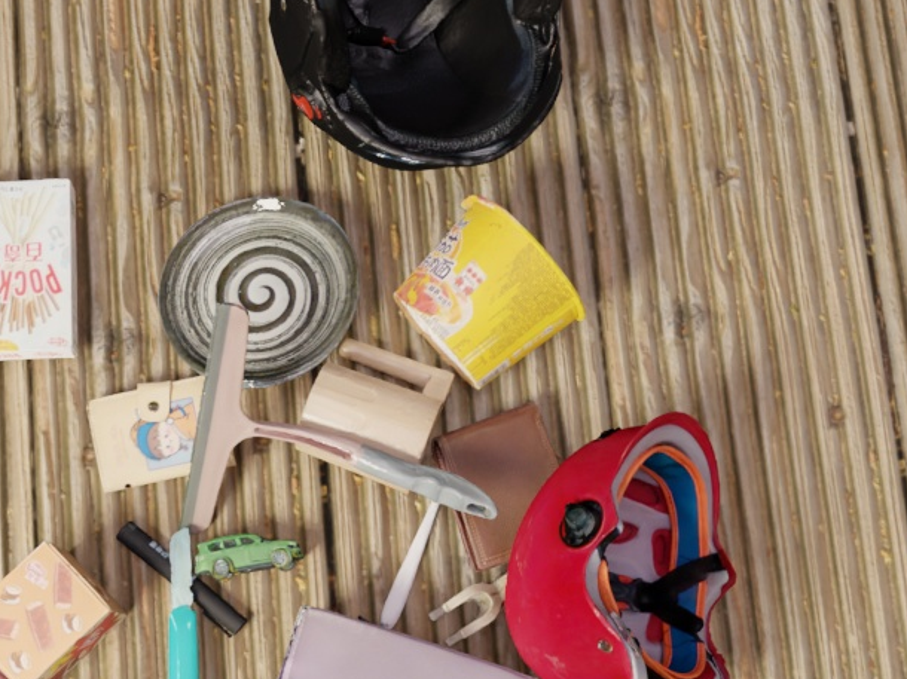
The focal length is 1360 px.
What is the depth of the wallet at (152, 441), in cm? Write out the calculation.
Opposite edges: (145, 383), (145, 485)
True size: about 8.8 cm
Size in the image = 485 - 383 = 102 px
Depth = focal length * true size / size in the image = 1360 * 8.8 / 102 = 117.3 cm
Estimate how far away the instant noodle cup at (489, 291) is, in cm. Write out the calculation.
Opposite edges: (464, 198), (583, 319)
True size: about 14.2 cm
Size in the image = sqrt((583 - 464)^2 + (319 - 198)^2) = 170 px
Depth = focal length * true size / size in the image = 1360 * 14.2 / 170 = 113.6 cm
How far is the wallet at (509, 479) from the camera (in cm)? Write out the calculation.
Opposite edges: (458, 428), (503, 565)
True size: about 12.1 cm
Size in the image = sqrt((503 - 458)^2 + (565 - 428)^2) = 144 px
Depth = focal length * true size / size in the image = 1360 * 12.1 / 144 = 114.3 cm
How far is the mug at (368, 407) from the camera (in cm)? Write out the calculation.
Opposite edges: (314, 379), (437, 420)
True size: about 11.0 cm
Size in the image = sqrt((437 - 314)^2 + (420 - 379)^2) = 130 px
Depth = focal length * true size / size in the image = 1360 * 11.0 / 130 = 115.1 cm
